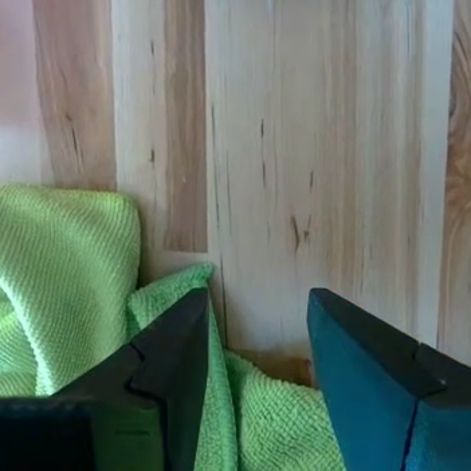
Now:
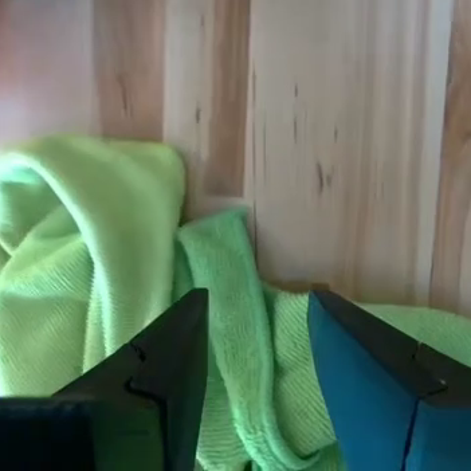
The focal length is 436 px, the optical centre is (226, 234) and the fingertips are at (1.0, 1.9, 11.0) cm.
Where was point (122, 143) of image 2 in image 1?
[67, 193]
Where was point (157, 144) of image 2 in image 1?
[109, 192]
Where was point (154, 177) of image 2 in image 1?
[103, 233]
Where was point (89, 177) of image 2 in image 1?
[24, 239]
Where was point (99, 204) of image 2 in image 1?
[37, 271]
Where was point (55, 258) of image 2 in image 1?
out of view
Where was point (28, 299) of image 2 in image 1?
out of view
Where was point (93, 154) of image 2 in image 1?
[30, 211]
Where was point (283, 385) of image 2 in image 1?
out of view
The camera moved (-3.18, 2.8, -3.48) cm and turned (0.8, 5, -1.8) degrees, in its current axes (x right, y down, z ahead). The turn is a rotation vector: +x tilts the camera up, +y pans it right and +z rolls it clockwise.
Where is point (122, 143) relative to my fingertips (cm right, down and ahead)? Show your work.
In image 1: (67, 193)
Lens distortion: small
Without the rotation = (67, 193) rotated by (-0.8, -5, 1.8) degrees = (24, 192)
Parallax in x = 24 - 122 = -98 px
Pixels from centre = 24 - 226 = -202 px
Depth = (focal length * move right - pixels from centre * move ahead) / parallax = (436 * (-3.18) - (-202) * (-3.48)) / (-98) = (-1386.48 - 702.96) / (-98) = -2089.44 / (-98) = 21.3 cm
Right of the camera = (x - centre x) * depth / focal length = (122 - 226) * 21.3 / 436 = -5.1 cm
Down from the camera = (y - centre y) * depth / focal length = (143 - 234) * 21.3 / 436 = -4.4 cm
Offset = (right, down, depth) - fingertips = (-5.1, -4.4, 21.3) - (1.0, 1.9, 11.0) = (-6.1, -6.3, 10.3) cm
Is that point where the fingertips would close? no
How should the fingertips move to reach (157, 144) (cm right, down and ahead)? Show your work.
In image 1: (109, 192)
Lens distortion: small
Without the rotation = (109, 192) rotated by (-0.8, -5, 1.8) degrees = (69, 193)
Parallax in x = 69 - 157 = -88 px
Pixels from centre = 69 - 226 = -157 px
Depth = (focal length * move right - pixels from centre * move ahead) / parallax = (436 * (-3.18) - (-157) * (-3.48)) / (-88) = (-1386.48 - 546.36) / (-88) = -1932.84 / (-88) = 22.0 cm
Right of the camera = (x - centre x) * depth / focal length = (157 - 226) * 22.0 / 436 = -3.5 cm
Down from the camera = (y - centre y) * depth / focal length = (144 - 234) * 22.0 / 436 = -4.5 cm
Offset = (right, down, depth) - fingertips = (-3.5, -4.5, 22.0) - (1.0, 1.9, 11.0) = (-4.5, -6.4, 11.0) cm
Is that point where the fingertips would close? no
